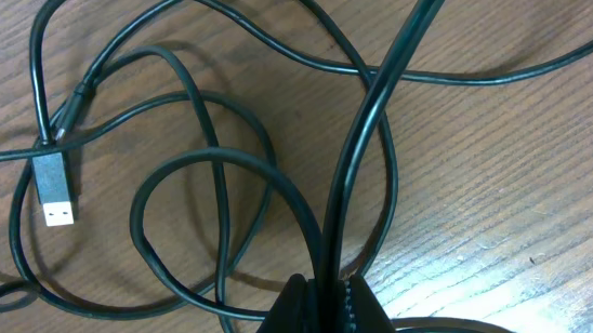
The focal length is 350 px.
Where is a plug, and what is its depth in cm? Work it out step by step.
Location: (50, 170)
Edges: (47, 154), (61, 225)
Apparent size = sqrt((61 - 47)^2 + (225 - 154)^2) = 72 px
Actual size ≈ 3.8 cm
Distance = focal length * actual size / apparent size = 350 * 3.8 / 72 = 18.5 cm
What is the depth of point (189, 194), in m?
0.18
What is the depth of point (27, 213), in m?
0.19
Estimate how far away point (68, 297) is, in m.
0.19
